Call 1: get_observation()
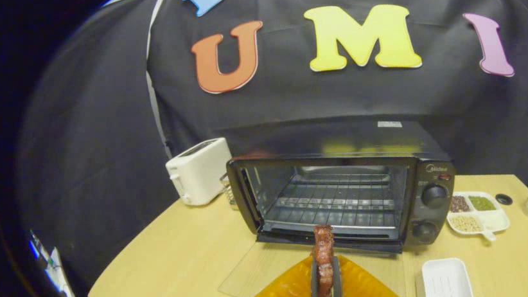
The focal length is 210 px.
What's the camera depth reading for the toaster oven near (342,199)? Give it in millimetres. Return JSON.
{"answer_mm": 379}
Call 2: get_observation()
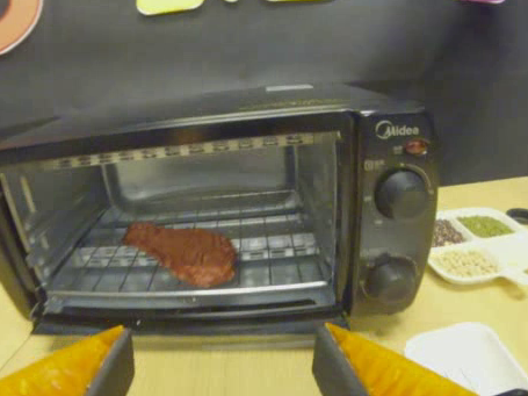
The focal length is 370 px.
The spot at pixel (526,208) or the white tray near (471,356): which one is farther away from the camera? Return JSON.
{"answer": "spot at pixel (526,208)"}
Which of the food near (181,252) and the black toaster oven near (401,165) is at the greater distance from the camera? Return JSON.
{"answer": "food"}
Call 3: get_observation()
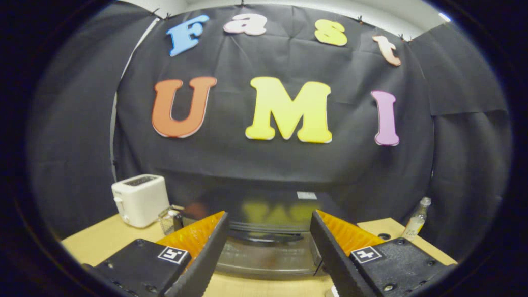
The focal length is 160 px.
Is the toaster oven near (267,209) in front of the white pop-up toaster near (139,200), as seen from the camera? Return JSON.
{"answer": true}
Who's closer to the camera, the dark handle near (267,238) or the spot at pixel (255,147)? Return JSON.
{"answer": "dark handle near (267,238)"}
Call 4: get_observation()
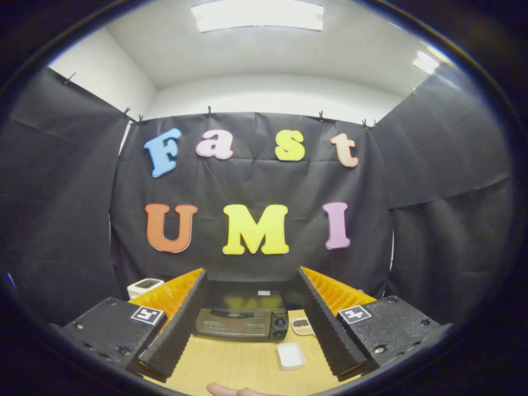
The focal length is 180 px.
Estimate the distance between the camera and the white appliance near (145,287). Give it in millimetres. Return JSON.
{"answer_mm": 569}
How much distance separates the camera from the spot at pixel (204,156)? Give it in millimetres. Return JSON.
{"answer_mm": 998}
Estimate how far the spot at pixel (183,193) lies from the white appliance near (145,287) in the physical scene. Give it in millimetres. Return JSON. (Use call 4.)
{"answer_mm": 620}
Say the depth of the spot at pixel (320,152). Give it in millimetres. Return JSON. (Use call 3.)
{"answer_mm": 617}
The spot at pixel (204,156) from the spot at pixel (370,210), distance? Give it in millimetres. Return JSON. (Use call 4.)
{"answer_mm": 1106}
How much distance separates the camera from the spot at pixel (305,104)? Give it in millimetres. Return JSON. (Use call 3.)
{"answer_mm": 630}
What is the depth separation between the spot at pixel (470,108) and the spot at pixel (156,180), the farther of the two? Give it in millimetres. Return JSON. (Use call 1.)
{"answer_mm": 474}
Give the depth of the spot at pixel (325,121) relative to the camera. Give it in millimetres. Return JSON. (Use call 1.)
{"answer_mm": 623}
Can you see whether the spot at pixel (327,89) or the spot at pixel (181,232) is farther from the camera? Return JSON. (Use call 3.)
{"answer": "spot at pixel (327,89)"}
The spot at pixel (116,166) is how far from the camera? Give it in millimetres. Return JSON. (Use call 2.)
{"answer_mm": 441}
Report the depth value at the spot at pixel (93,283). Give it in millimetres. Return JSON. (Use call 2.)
{"answer_mm": 296}
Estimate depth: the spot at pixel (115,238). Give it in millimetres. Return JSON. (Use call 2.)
{"answer_mm": 365}
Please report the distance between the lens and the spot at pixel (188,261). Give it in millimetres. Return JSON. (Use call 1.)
{"answer_mm": 364}
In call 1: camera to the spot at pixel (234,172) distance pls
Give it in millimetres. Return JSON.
{"answer_mm": 330}
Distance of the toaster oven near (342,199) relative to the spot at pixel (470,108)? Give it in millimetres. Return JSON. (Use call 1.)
{"answer_mm": 550}
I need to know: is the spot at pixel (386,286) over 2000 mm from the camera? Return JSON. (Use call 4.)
{"answer": false}
